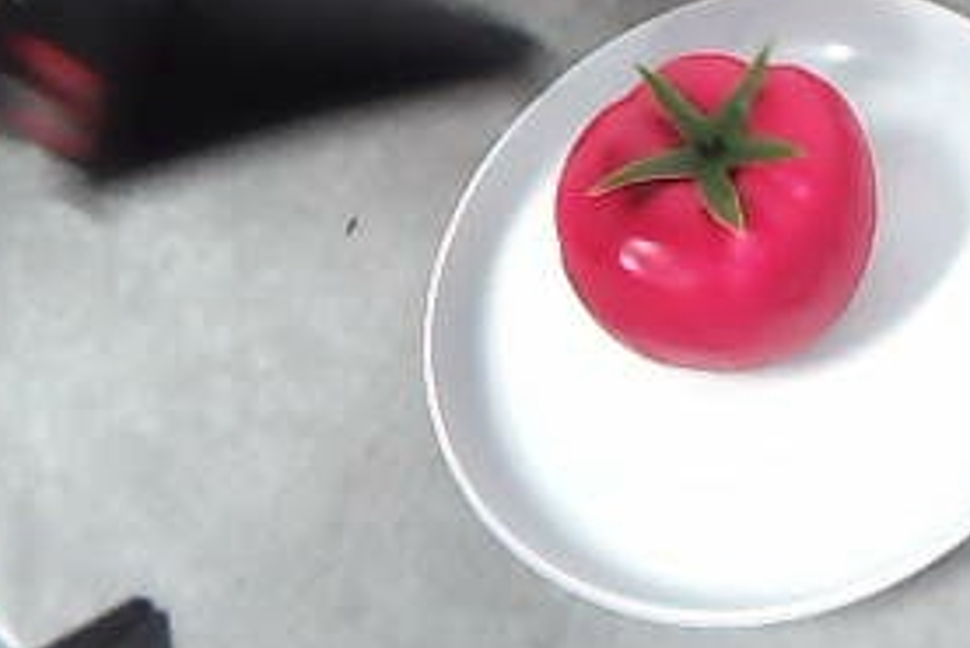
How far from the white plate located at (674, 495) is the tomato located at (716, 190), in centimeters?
The actual distance between the tomato located at (716, 190) and the white plate located at (674, 495) is close to 8.7 cm.
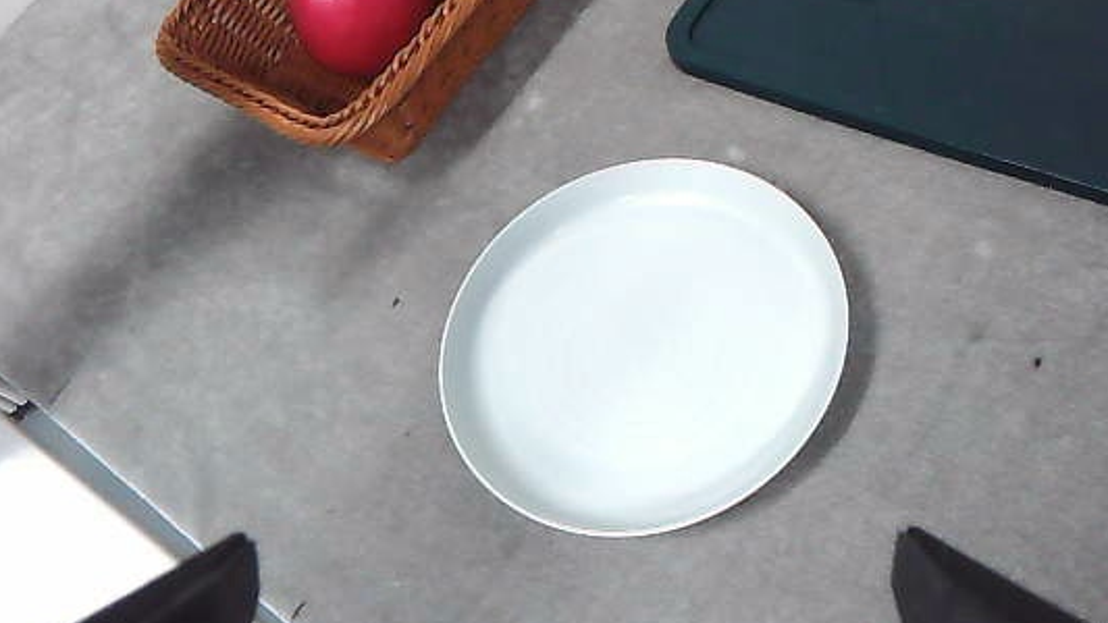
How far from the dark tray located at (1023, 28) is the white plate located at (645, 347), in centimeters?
The actual distance between the white plate located at (645, 347) and the dark tray located at (1023, 28) is close to 23.0 cm.
